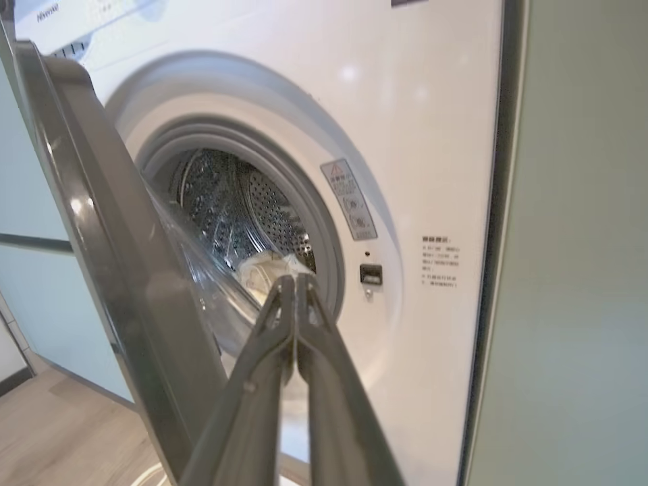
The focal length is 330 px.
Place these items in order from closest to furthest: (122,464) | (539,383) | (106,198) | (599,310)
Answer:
(106,198) < (599,310) < (539,383) < (122,464)

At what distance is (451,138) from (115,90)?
36.4cm

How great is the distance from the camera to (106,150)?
0.475ft

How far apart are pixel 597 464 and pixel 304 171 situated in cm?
37.7

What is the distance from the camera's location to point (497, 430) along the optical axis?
1.081ft

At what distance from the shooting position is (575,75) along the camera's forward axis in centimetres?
20.2

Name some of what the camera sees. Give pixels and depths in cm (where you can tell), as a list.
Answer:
- cabinet [609,270]: 23.8 cm
- latch [370,273]: 33.8 cm
- washer [420,136]: 24.9 cm
- drum [231,203]

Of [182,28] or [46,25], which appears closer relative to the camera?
[182,28]

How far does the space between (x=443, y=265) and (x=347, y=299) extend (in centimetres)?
11.8

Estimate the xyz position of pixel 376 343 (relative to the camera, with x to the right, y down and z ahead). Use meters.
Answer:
(0.056, 0.110, 0.366)

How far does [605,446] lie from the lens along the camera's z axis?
290mm

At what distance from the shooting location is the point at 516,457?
332mm

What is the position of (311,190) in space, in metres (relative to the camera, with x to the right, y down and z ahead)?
(-0.013, -0.052, 0.331)

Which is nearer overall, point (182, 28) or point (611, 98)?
point (611, 98)

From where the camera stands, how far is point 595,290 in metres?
0.247

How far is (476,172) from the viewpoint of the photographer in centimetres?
24.5

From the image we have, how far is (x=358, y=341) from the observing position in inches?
14.98

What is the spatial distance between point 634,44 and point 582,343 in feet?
0.676
